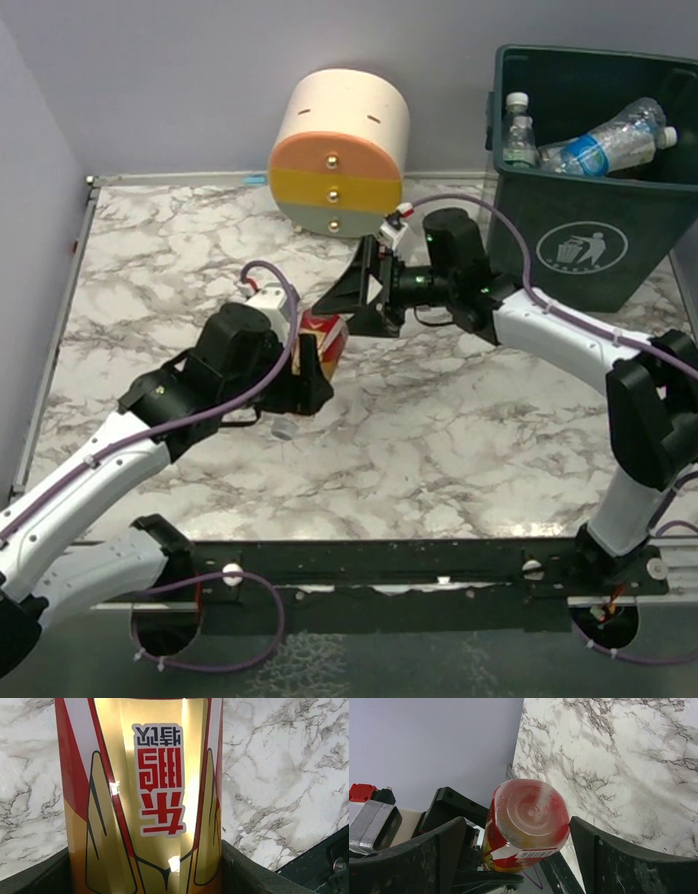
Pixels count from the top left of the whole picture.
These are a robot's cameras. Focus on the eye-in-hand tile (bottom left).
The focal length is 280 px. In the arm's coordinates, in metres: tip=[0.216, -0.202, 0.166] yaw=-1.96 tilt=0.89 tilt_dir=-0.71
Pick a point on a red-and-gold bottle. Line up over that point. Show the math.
Red-and-gold bottle: pixel (146, 781)
Going straight down, the gripper lands at: (150, 844)
Error right in the picture: about -0.020 m
Error up in the picture: about 0.031 m
Picture right, in the arm's axes = (cos(yaw), sin(yaw)) = (cos(-1.96), sin(-1.96)) = (-0.379, -0.925)
Picture up, in the arm's axes = (-sin(yaw), cos(yaw)) = (0.925, -0.379)
Move = error right * picture right + error up * picture up = -0.020 * (-0.379, -0.925) + 0.031 * (0.925, -0.379) = (0.036, 0.007) m
Target = tip + move = (0.216, -0.202) + (0.036, 0.007) = (0.252, -0.195) m
Distance to move = sqrt(0.036^2 + 0.007^2) = 0.037 m
Lined up already (within 0.02 m)? 0.037 >= 0.02, so no
